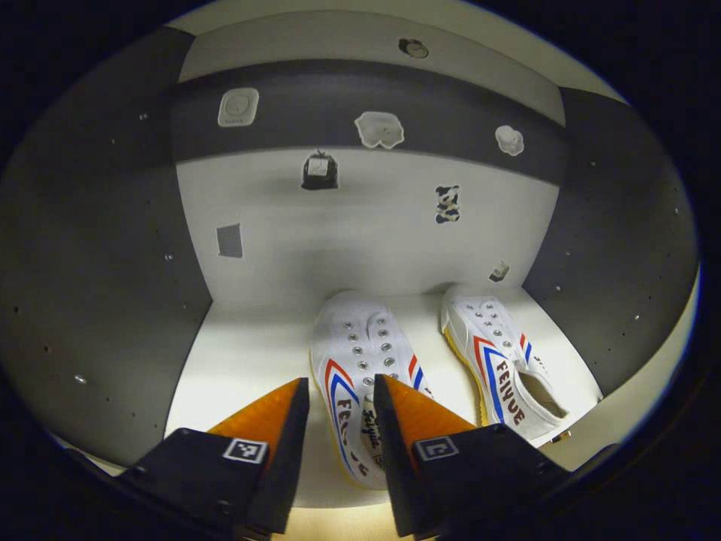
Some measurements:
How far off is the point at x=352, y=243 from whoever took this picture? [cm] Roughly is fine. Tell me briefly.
The estimated depth of the point at x=352, y=243 from the camera is 25 cm.

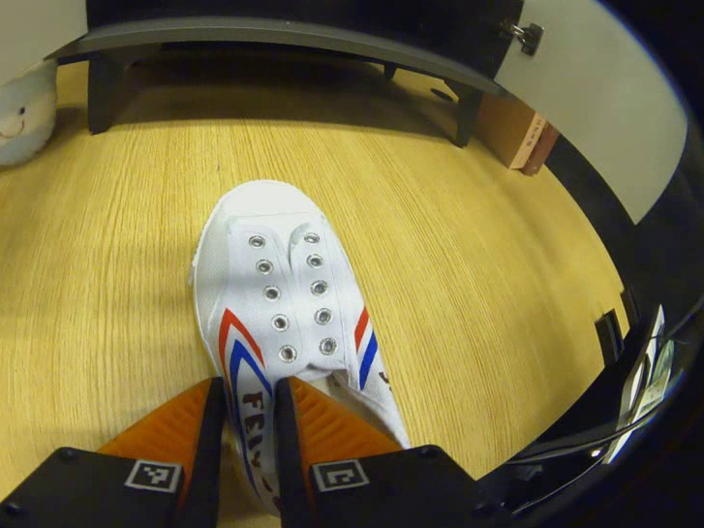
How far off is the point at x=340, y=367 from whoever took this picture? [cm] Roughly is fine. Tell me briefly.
The estimated depth of the point at x=340, y=367 from the camera is 16 cm.

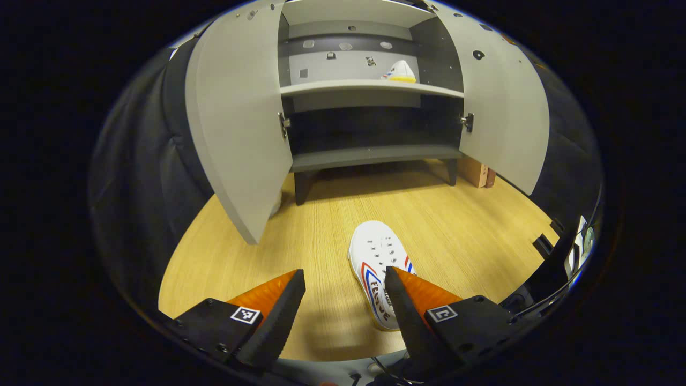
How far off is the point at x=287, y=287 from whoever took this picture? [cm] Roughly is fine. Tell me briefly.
The estimated depth of the point at x=287, y=287 from the camera is 11 cm.

